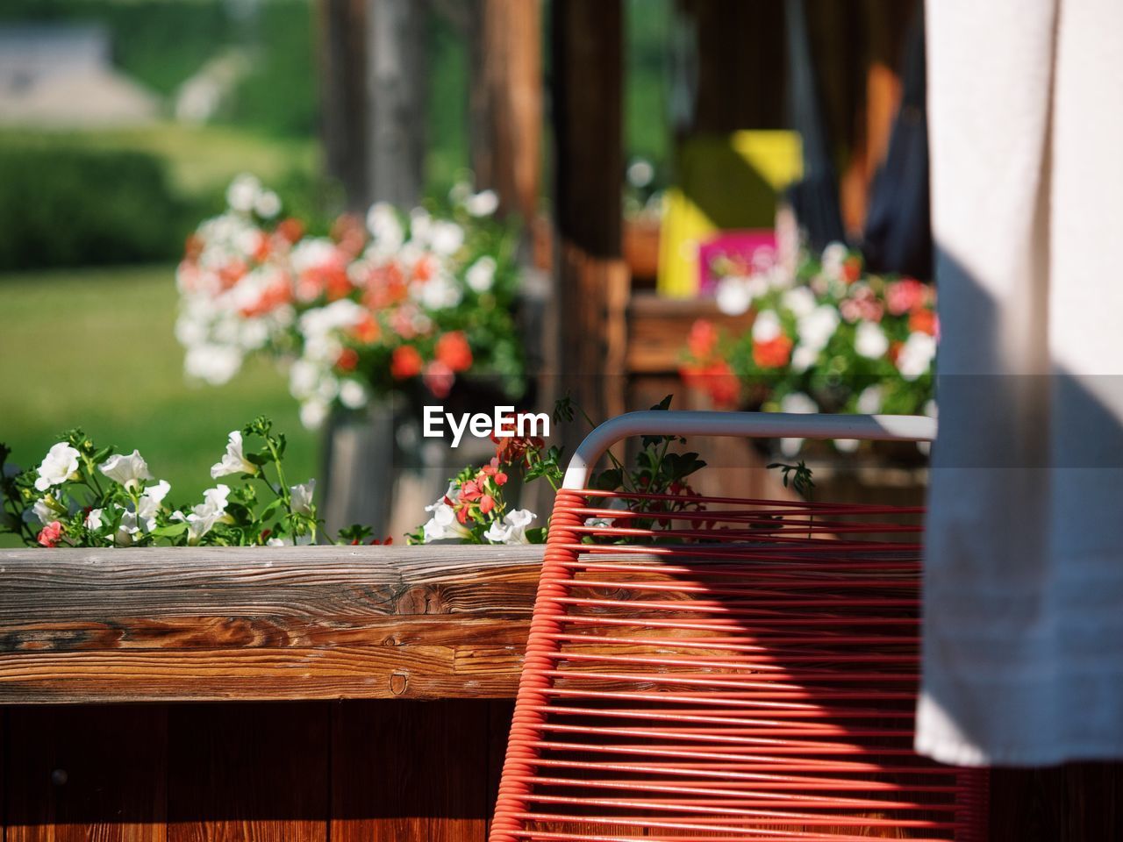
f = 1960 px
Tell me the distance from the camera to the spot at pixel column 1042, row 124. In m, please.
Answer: roughly 1.93 meters
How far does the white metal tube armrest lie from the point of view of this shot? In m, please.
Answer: roughly 2.20 meters
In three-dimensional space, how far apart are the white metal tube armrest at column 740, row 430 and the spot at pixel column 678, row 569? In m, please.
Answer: roughly 0.17 meters
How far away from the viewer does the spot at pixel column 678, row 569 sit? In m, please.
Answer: roughly 2.22 meters
